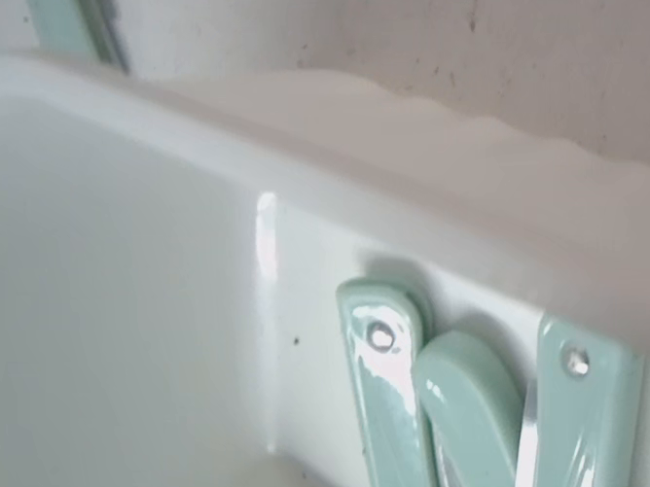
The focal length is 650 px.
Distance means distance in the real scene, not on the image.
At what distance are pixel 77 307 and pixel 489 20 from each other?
10.4 centimetres

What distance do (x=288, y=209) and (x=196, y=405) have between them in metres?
0.05

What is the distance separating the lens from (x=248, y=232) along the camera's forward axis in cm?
18.4

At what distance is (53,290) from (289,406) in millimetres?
70

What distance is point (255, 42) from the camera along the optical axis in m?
0.17

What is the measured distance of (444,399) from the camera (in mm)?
155

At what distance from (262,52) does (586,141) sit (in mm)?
84

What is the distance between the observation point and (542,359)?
0.434 ft

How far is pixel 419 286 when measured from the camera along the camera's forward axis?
15.6 cm

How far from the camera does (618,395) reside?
12.2 cm

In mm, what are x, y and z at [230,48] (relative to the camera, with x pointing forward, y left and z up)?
(171, 22, 45)

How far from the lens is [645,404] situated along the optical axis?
4.88 inches

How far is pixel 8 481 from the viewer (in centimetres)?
16.9

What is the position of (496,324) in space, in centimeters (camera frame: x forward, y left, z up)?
(14.4, -3.8, -1.7)

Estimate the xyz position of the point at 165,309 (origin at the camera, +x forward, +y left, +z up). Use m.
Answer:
(0.178, 0.035, -0.014)

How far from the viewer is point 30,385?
0.16 m

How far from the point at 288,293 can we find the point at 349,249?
2.6 centimetres
